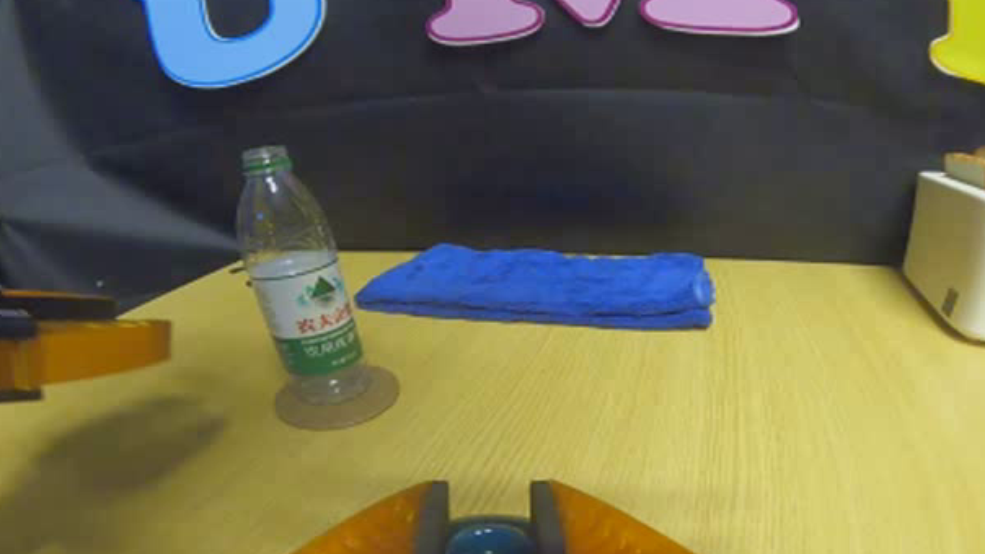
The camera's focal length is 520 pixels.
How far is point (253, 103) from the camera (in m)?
0.570
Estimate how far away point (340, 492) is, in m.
0.288
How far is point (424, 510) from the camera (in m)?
0.122
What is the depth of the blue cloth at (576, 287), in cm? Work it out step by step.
Physical span ≈ 36.1 cm
Opposite edges: (371, 280), (712, 293)
Apparent span = √((712 − 371)² + (293 − 280)²) = 341 px
Depth = focal length × physical span / apparent span = 520 × 36.1 / 341 = 55.0 cm
